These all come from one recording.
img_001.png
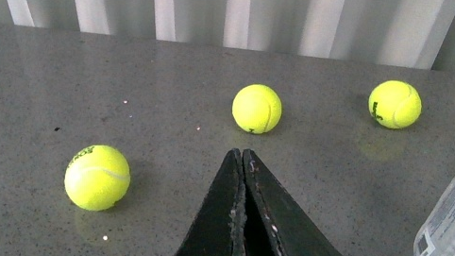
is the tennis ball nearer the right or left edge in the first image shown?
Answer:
left
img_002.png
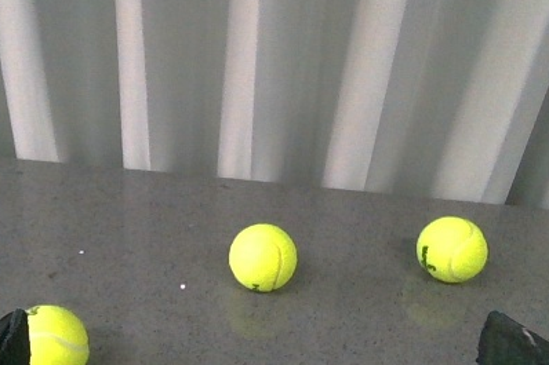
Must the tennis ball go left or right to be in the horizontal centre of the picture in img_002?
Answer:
left
